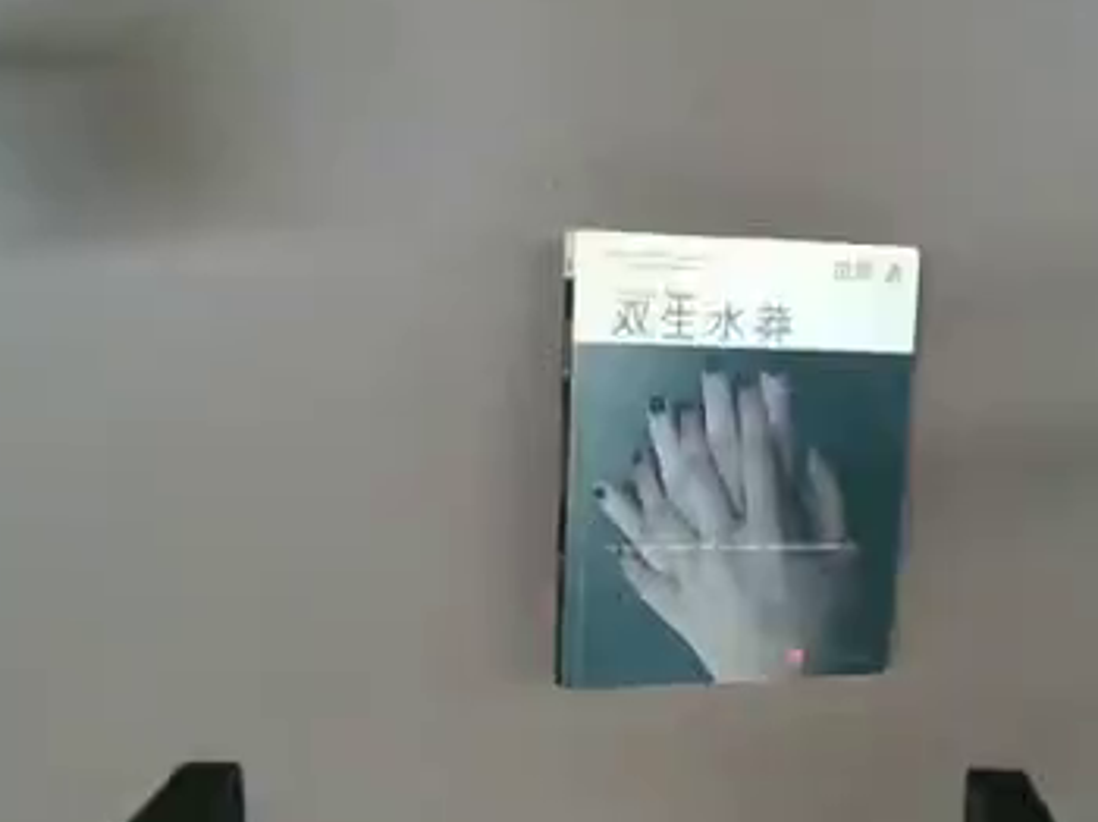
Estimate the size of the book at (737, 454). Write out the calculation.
Real size ≈ 20.7 cm
Edges: (732, 680), (742, 240)
Size in the image = sqrt((742 - 732)^2 + (680 - 240)^2) = 440 px
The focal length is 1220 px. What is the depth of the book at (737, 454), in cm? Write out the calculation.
Depth = focal length * real size / size in the image = 1220 * 20.7 / 440 = 57.4 cm
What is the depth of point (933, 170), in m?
0.58
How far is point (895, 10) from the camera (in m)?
0.57
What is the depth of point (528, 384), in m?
0.59
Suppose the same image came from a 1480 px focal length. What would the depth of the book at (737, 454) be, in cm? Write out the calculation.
Depth = focal length * real size / size in the image = 1480 * 20.7 / 440 = 69.6 cm
